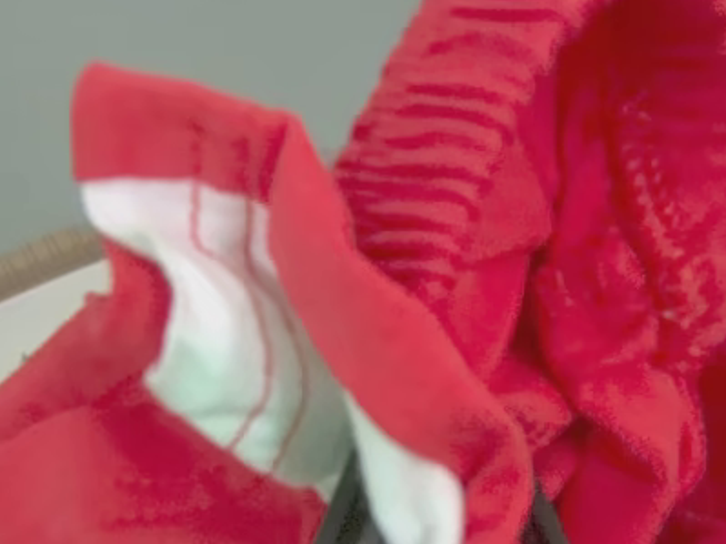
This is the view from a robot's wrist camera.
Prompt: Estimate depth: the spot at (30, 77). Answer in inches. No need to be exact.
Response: 18 inches.

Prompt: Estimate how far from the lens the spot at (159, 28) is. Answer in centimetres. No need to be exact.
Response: 47 centimetres.

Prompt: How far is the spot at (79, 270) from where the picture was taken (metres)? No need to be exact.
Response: 0.27 metres.

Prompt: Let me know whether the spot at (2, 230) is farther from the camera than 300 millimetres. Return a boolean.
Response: True

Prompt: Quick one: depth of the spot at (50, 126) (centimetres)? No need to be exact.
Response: 44 centimetres.

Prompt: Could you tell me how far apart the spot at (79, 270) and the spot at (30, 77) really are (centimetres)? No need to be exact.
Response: 22 centimetres.

